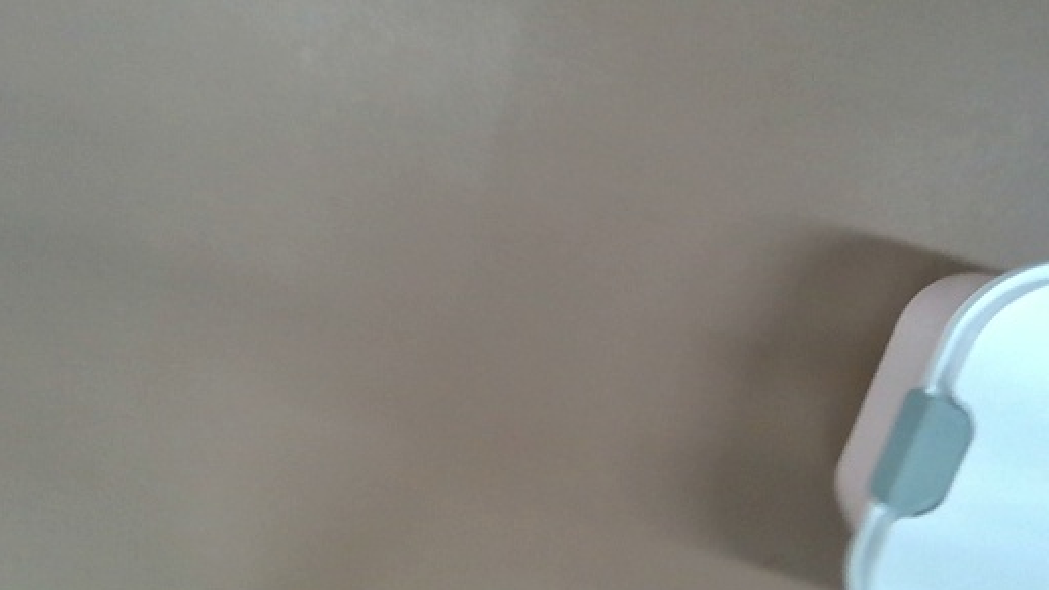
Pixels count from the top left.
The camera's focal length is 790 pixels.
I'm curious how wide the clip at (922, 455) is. Around 3.7 cm.
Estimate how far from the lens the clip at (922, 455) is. Around 40.4 cm.
